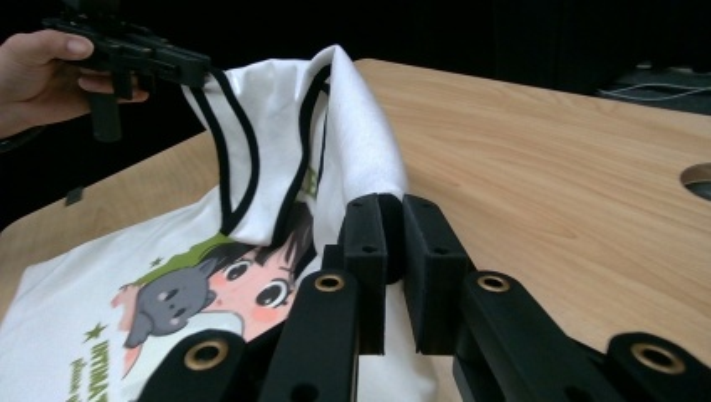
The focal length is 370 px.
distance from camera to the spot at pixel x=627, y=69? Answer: 177.5 cm
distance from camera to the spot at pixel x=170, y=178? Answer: 46.8 cm
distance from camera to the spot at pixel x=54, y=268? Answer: 36.3 cm
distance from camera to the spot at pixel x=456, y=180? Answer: 31.5 cm
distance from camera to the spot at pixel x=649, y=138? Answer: 29.7 cm
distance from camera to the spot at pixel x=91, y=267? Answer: 34.9 cm
